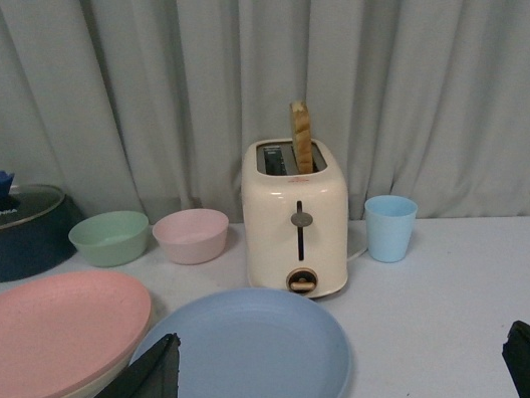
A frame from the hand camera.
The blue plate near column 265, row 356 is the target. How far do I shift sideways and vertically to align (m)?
0.040 m left and 0.263 m down

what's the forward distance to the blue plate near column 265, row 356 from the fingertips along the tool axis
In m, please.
0.252 m

